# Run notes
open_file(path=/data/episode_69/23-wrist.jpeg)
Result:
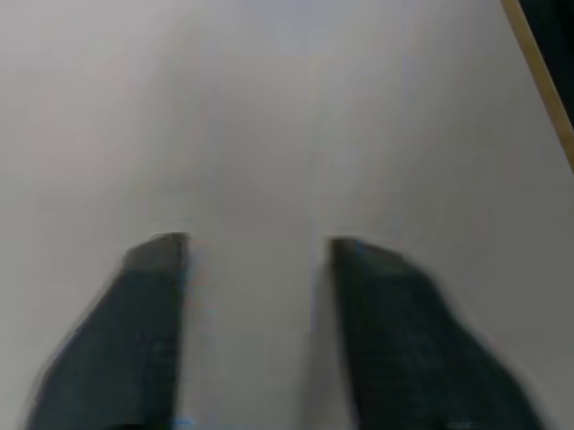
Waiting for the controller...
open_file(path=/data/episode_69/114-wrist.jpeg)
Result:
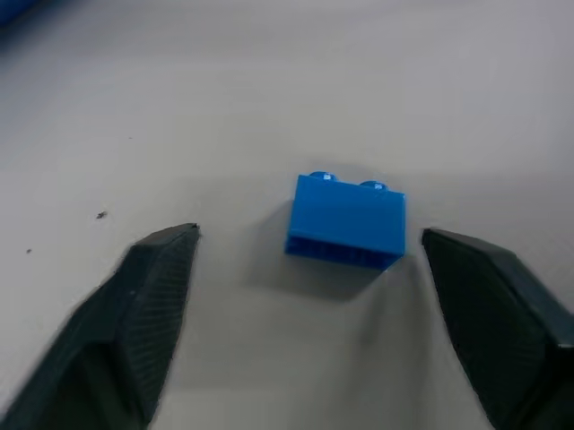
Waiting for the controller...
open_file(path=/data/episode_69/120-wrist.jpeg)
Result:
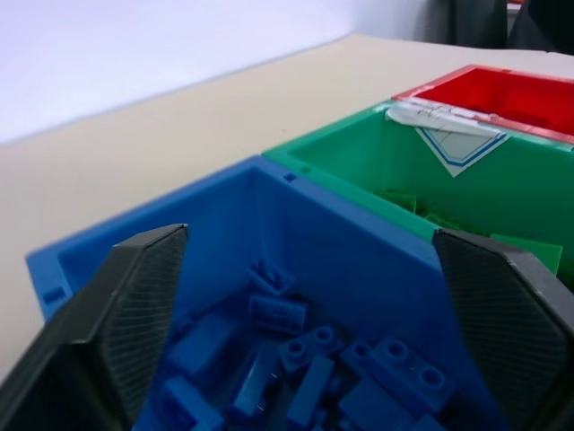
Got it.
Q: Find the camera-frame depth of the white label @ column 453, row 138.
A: ~22.5 cm.
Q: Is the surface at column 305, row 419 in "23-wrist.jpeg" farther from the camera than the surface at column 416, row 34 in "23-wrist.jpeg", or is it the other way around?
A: The surface at column 416, row 34 in "23-wrist.jpeg".
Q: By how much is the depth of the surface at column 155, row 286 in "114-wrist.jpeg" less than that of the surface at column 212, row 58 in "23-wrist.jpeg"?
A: 5.1 cm.
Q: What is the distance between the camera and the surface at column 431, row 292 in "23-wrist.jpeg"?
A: ~9.1 cm.
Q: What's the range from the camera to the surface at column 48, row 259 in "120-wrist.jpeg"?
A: ~14.3 cm.
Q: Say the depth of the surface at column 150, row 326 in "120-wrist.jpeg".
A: ~7.4 cm.
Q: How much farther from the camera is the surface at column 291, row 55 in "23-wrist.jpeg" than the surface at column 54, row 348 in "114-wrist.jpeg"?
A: 6.3 cm.
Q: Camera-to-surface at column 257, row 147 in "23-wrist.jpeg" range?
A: ~11.3 cm.
